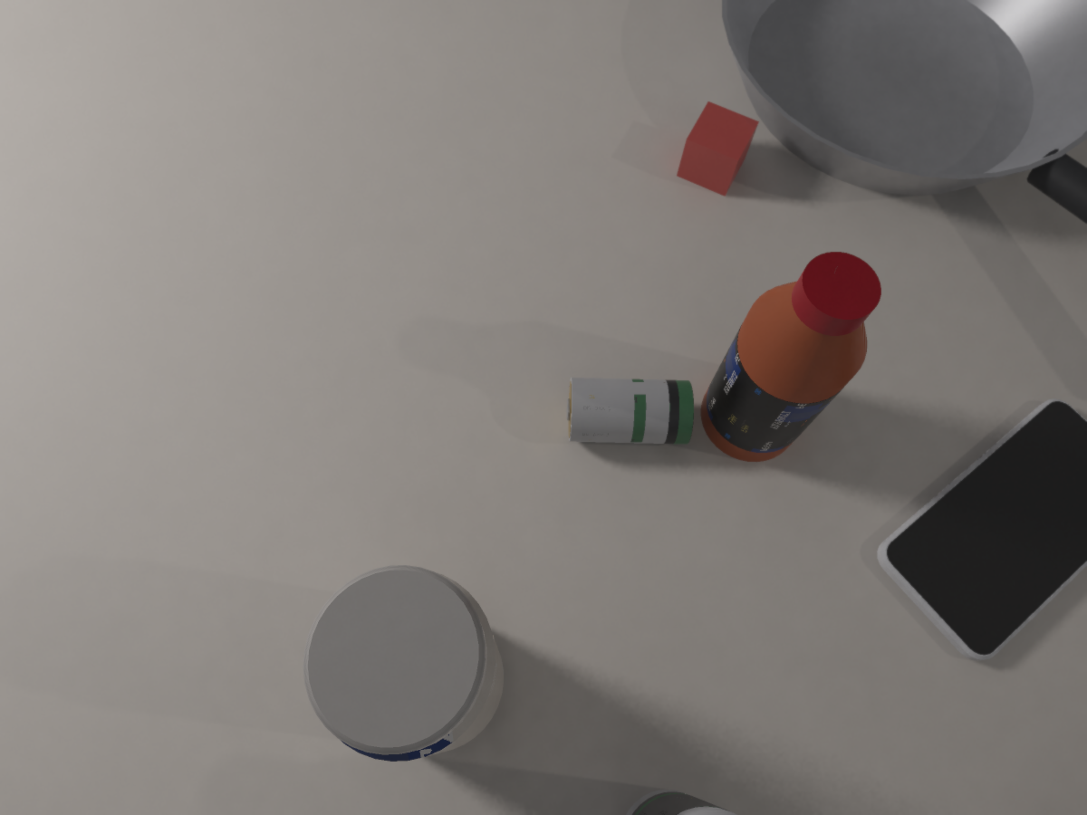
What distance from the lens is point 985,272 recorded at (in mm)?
457

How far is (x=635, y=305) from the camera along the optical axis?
44.4cm

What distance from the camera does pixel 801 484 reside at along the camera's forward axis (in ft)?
1.33

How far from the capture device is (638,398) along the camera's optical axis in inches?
15.17

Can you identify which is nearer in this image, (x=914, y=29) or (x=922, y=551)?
(x=922, y=551)

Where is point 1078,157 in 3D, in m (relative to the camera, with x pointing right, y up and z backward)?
(0.338, 0.158, -0.491)

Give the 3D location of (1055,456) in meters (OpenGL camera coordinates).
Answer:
(0.266, -0.026, -0.404)

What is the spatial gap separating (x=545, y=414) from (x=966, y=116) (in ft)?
1.11

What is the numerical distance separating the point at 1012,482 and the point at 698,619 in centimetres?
17.8

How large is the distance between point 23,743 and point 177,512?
0.388 ft

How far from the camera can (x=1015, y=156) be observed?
477mm

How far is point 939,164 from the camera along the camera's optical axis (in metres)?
0.48

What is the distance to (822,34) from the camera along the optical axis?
1.711ft

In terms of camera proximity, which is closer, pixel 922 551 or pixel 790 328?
pixel 790 328

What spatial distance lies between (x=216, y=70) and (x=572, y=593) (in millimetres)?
403

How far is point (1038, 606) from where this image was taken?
375 millimetres

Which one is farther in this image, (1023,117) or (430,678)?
(1023,117)
